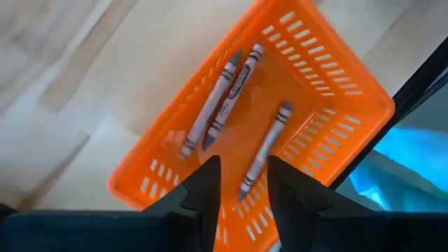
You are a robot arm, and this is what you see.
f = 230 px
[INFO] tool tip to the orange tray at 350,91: 99 mm
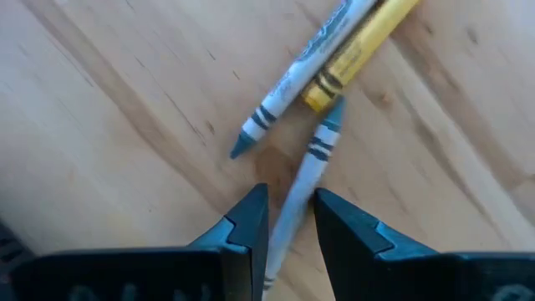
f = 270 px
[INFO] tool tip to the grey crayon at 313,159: 18 mm
